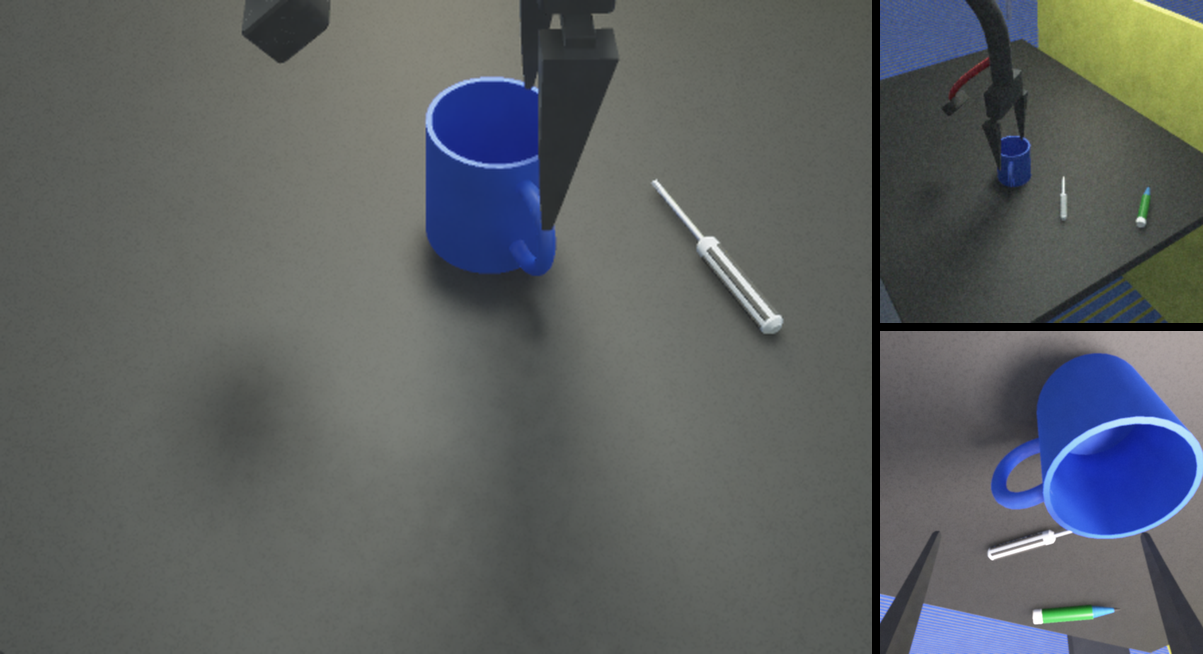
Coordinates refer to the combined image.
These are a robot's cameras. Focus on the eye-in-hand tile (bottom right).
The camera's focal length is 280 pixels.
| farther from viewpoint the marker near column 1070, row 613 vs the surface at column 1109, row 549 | the marker near column 1070, row 613 |
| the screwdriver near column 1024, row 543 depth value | 28.4 cm |
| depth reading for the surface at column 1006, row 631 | 245.9 cm |
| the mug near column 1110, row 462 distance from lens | 20.9 cm |
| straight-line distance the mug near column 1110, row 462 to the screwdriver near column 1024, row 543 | 12.6 cm |
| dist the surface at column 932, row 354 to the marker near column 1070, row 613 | 35.1 cm |
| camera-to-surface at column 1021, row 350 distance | 17.4 cm |
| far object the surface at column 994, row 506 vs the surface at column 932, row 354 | the surface at column 994, row 506 |
